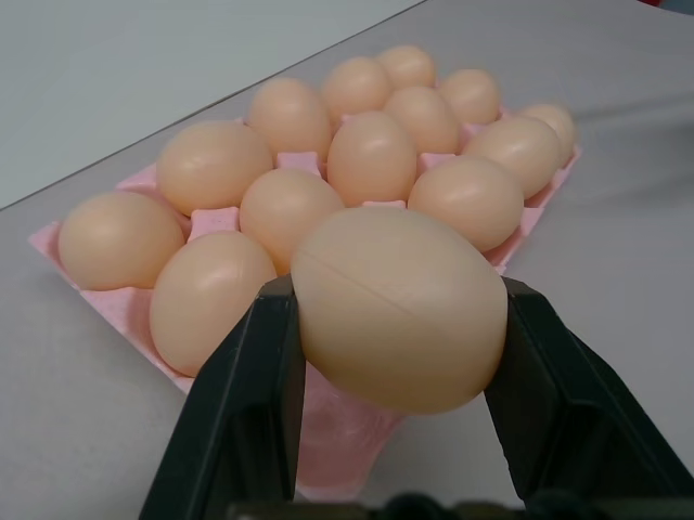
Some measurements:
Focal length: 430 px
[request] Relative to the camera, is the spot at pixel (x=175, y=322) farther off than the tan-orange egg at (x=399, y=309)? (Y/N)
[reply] Y.
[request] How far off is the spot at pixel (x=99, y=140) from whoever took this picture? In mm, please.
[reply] 229 mm or so.
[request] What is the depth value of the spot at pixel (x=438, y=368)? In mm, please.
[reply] Looks like 74 mm.
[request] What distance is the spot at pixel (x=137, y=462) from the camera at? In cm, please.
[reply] It's 12.7 cm away.
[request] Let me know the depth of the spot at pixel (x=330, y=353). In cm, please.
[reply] About 7.9 cm from the camera.
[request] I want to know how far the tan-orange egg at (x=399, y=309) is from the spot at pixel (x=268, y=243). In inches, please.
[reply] 2.9 in
